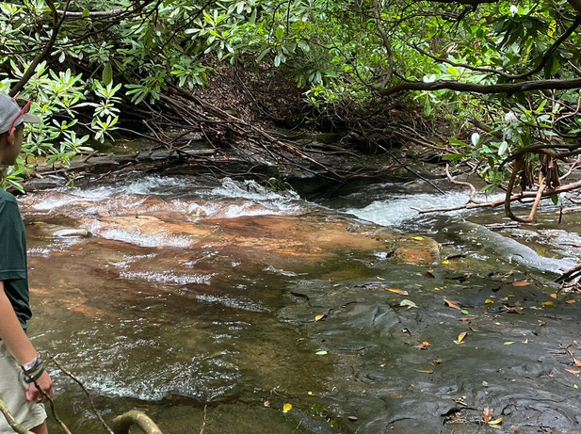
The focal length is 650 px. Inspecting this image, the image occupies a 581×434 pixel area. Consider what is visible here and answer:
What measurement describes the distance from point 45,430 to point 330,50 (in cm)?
899

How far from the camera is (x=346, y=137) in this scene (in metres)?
15.5

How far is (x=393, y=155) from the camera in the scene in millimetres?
14129

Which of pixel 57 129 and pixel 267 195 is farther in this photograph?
pixel 267 195

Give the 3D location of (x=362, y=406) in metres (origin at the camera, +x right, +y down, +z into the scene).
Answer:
(0.44, 1.20, 4.33)

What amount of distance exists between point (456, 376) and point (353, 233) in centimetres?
437

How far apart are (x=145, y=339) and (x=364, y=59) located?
680 centimetres

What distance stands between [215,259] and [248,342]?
7.60 feet

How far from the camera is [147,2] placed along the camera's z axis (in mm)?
3320

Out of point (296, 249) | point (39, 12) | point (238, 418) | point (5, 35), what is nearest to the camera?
point (238, 418)

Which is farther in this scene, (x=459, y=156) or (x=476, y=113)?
(x=476, y=113)

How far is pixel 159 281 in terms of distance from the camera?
21.8ft

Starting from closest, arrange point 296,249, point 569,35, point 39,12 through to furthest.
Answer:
point 569,35, point 39,12, point 296,249

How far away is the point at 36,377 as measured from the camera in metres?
2.53

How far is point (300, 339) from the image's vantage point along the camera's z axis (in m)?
5.39

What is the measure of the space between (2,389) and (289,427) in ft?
6.56

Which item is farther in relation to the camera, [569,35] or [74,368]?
[74,368]

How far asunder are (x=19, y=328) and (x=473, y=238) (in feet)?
22.5

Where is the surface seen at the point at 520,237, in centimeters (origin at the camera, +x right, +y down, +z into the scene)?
(293, 25, 885)

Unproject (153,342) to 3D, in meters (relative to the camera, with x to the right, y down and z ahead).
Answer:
(-1.10, 0.99, 5.17)

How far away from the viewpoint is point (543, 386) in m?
4.50

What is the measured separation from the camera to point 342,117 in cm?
1500

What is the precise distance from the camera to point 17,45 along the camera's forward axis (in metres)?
6.11
